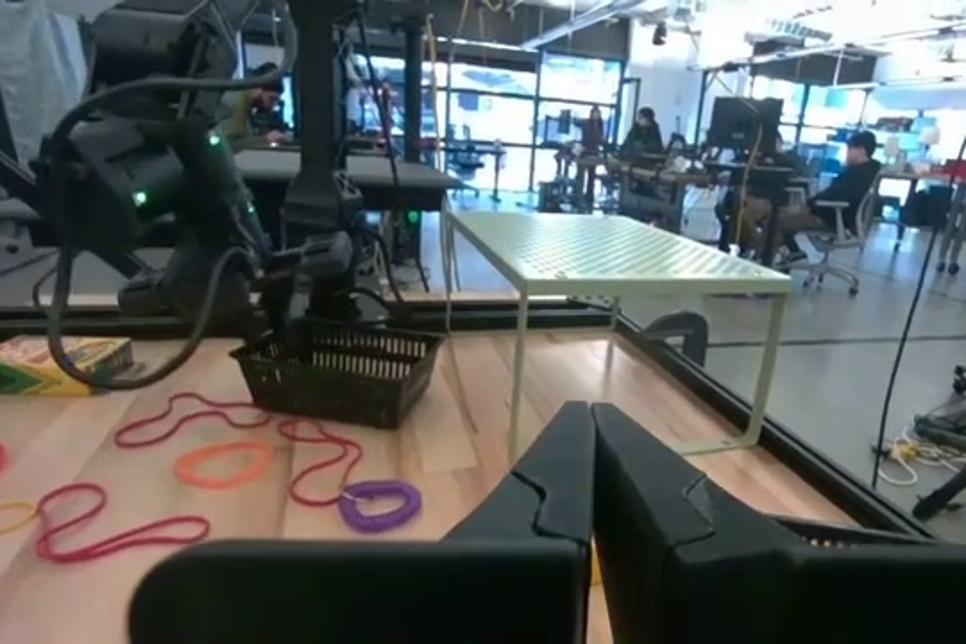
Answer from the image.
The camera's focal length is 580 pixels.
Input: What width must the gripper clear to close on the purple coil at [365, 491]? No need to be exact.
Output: approx. 0.05 metres
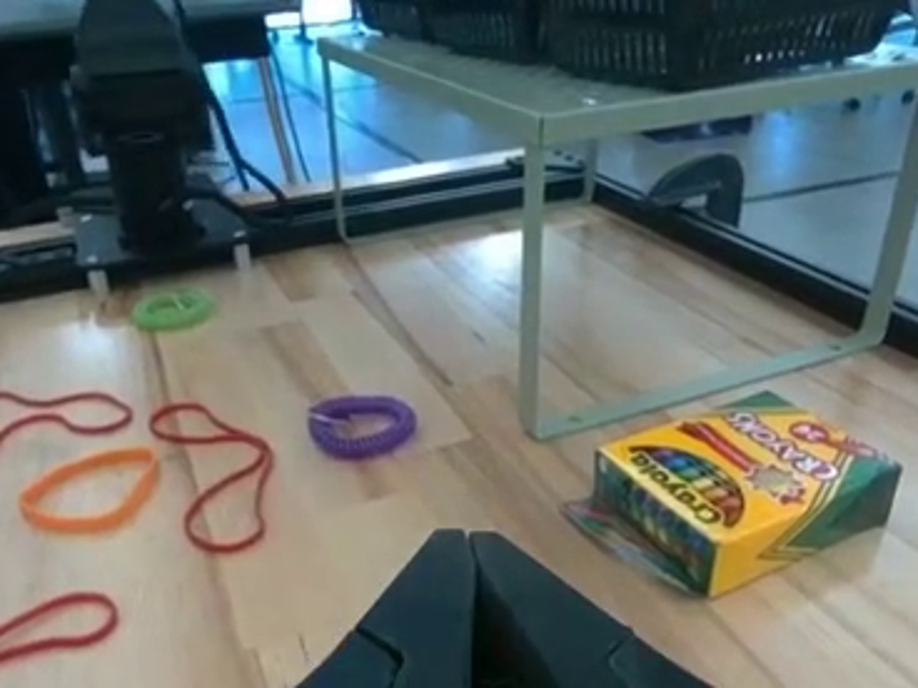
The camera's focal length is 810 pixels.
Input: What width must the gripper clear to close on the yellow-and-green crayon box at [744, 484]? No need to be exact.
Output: approx. 0.10 metres
